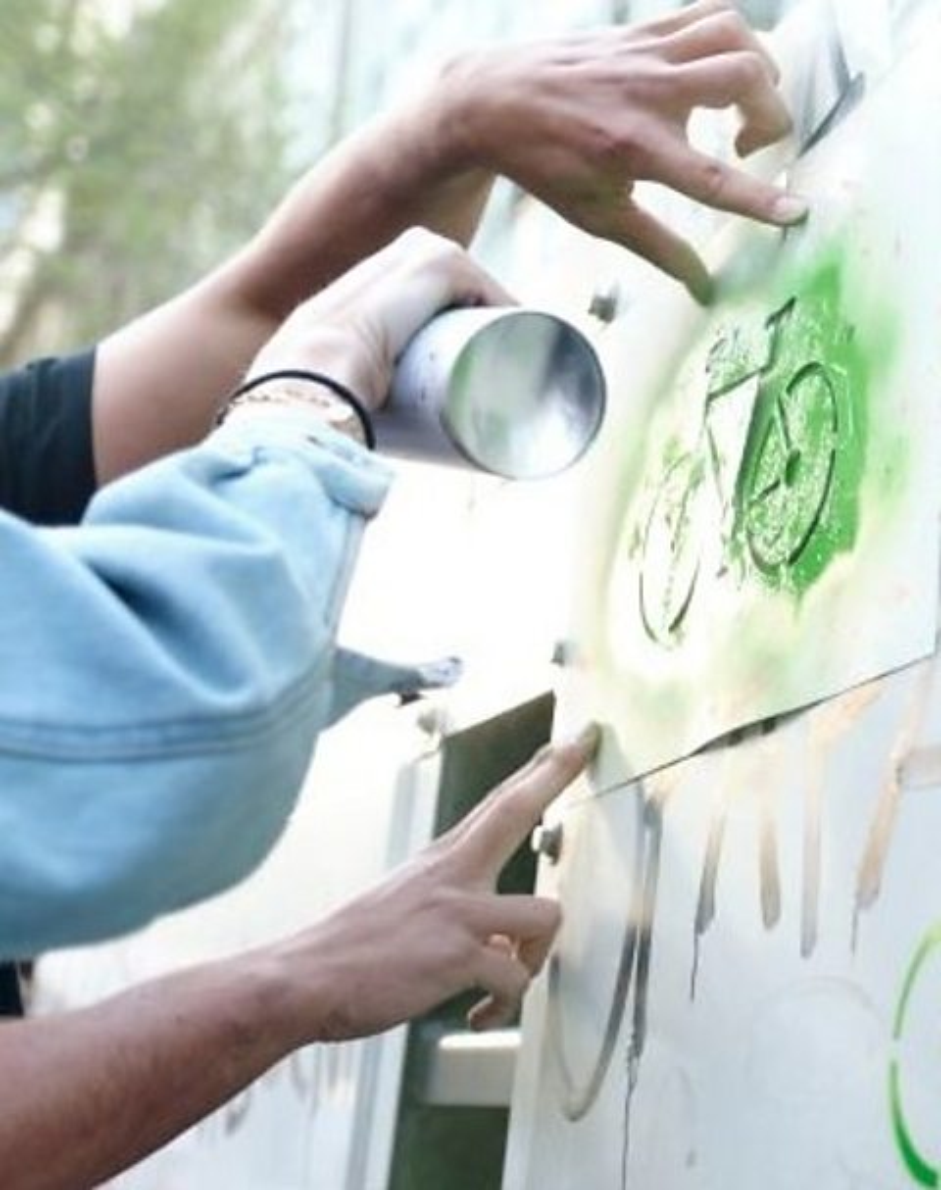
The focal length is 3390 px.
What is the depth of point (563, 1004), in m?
1.66
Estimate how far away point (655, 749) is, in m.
1.59
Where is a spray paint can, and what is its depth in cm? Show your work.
Location: (495, 393)
Edges: (387, 400), (604, 385)
Size in pixels = √((604 - 387)² + (400 - 385)²) = 218 px
Real size ≈ 10.0 cm
Depth = focal length · real size / size in pixels = 3390 · 10.0 / 218 = 155.5 cm
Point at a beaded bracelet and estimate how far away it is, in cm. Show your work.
Location: (312, 381)
Edges: (246, 381), (367, 410)
Size in pixels = √((367 - 246)² + (410 - 381)²) = 124 px
Real size ≈ 5.3 cm
Depth = focal length · real size / size in pixels = 3390 · 5.3 / 124 = 144.9 cm
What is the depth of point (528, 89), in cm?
162.6
